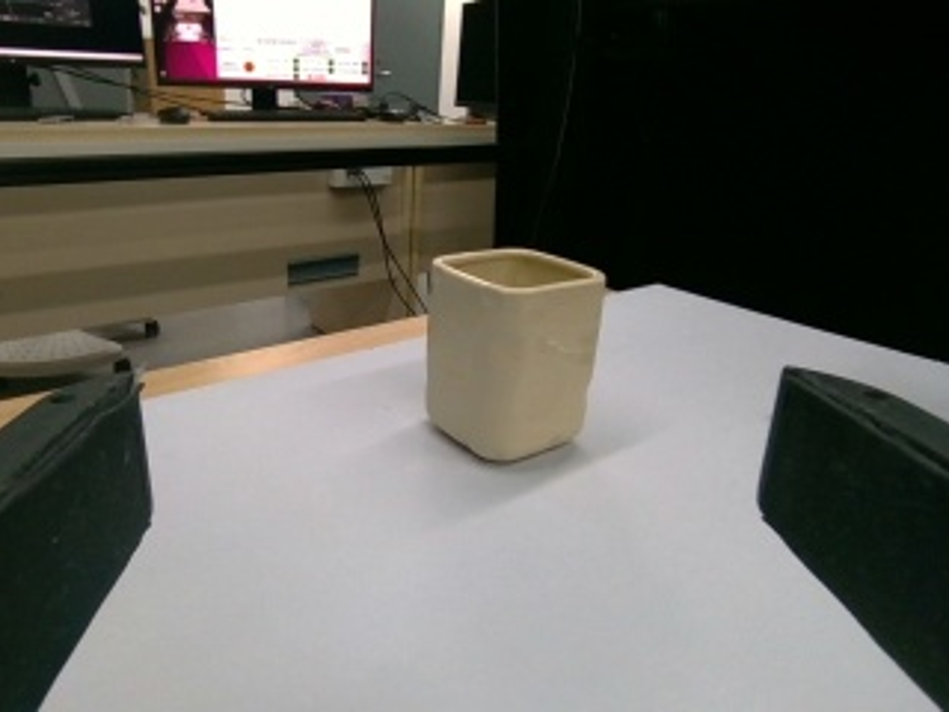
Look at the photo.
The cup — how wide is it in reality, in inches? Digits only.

3.8

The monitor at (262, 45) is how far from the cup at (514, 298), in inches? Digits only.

65.1

